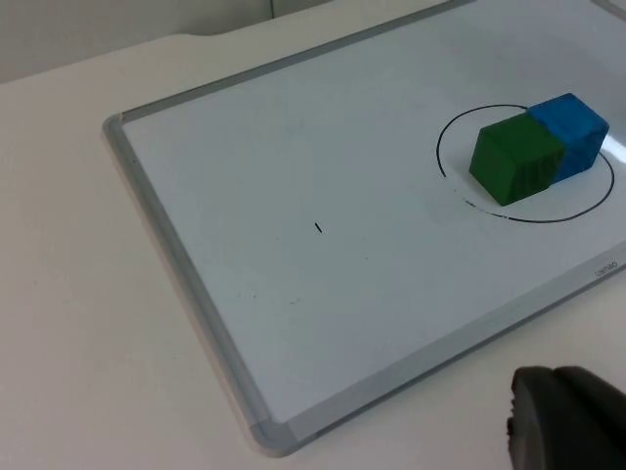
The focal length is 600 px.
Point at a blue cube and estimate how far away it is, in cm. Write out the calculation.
Location: (568, 117)
Endpoints: (560, 97), (587, 168)
Size in pixels = √((587 − 560)² + (168 − 97)²) = 76 px
Physical size ≈ 6.7 cm
Depth = focal length × physical size / size in pixels = 600 × 6.7 / 76 = 52.9 cm
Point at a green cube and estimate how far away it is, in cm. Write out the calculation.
Location: (518, 154)
Endpoints: (485, 127), (545, 188)
Size in pixels = √((545 − 485)² + (188 − 127)²) = 86 px
Physical size ≈ 7.6 cm
Depth = focal length × physical size / size in pixels = 600 × 7.6 / 86 = 53.0 cm
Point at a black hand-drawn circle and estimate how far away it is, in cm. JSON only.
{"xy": [579, 214], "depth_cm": 50.7}
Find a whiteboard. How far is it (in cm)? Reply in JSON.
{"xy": [344, 258], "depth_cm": 48.6}
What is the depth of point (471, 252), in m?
0.486
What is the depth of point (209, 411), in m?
0.407
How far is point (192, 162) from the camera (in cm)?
56.9
